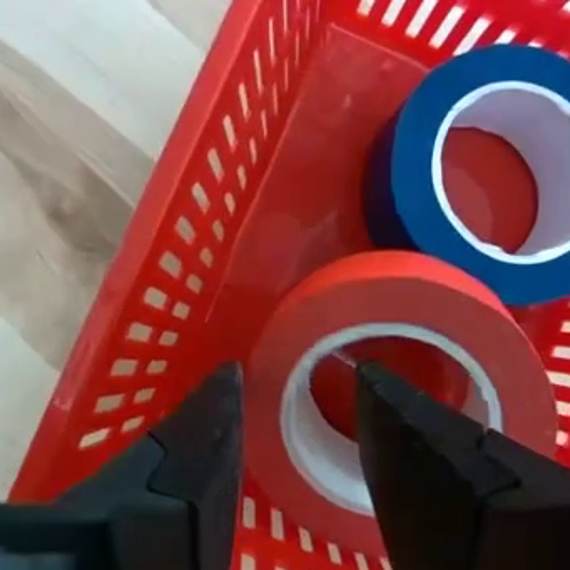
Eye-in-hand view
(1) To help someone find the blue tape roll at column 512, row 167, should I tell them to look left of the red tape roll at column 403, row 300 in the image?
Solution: no
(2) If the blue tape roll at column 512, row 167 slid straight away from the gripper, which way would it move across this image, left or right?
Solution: right
